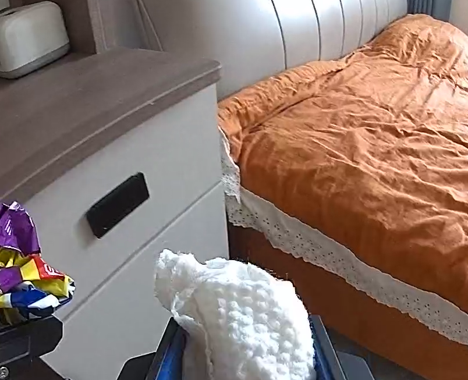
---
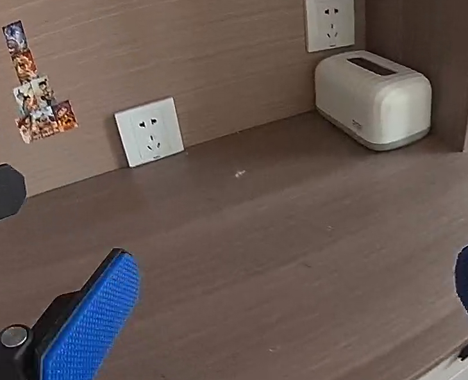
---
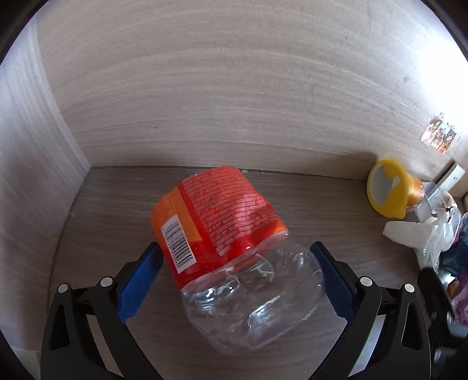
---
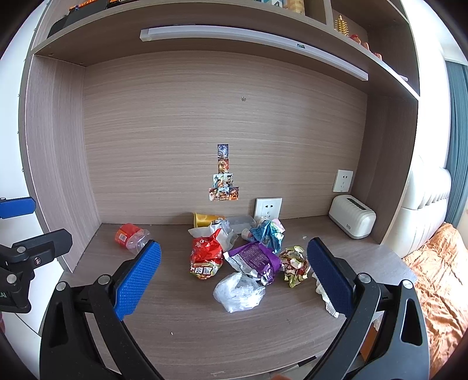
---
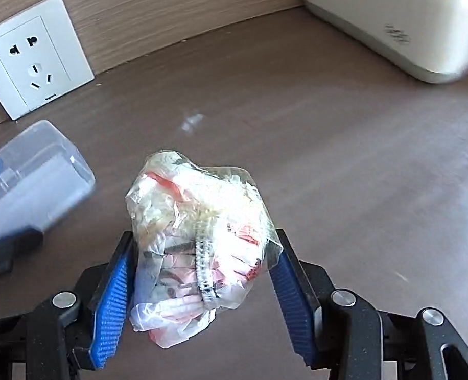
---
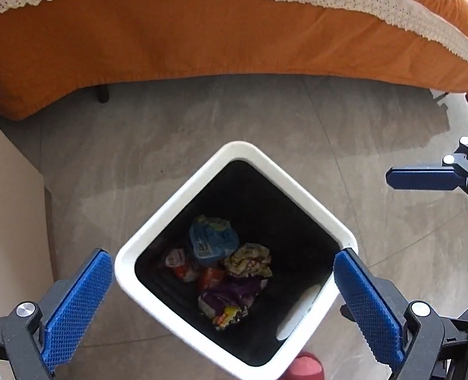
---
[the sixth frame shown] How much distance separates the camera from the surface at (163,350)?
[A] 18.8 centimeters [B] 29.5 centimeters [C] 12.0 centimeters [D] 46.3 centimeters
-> [D]
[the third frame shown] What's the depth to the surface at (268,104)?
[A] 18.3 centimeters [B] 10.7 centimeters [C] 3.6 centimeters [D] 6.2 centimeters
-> [B]
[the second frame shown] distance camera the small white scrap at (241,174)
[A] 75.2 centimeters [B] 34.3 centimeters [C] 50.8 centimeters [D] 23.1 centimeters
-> [C]
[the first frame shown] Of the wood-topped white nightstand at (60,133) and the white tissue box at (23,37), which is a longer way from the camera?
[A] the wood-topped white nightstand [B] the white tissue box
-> [B]
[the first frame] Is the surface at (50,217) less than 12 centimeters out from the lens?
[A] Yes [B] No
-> [B]
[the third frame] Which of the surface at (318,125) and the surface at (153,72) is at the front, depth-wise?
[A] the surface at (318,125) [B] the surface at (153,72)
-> [B]
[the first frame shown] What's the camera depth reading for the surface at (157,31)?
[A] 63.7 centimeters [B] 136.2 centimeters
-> [A]
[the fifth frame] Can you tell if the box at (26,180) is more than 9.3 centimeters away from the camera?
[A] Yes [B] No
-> [A]
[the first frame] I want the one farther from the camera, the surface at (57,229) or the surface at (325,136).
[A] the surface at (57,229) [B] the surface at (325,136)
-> [B]
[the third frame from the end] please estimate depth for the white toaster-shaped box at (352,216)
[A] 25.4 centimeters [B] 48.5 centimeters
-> [B]
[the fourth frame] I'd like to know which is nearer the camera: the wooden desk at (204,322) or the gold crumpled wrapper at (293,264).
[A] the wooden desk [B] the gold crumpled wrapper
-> [A]
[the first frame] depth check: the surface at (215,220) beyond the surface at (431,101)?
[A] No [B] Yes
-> [A]
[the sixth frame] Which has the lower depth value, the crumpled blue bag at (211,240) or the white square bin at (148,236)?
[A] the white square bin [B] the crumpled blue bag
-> [A]
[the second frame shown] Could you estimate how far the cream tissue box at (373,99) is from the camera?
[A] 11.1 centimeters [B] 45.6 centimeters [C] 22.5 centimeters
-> [B]
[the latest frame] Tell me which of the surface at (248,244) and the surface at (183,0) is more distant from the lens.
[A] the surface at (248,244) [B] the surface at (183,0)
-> [A]
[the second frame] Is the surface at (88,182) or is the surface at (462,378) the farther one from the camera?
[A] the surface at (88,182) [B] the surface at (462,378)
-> [A]
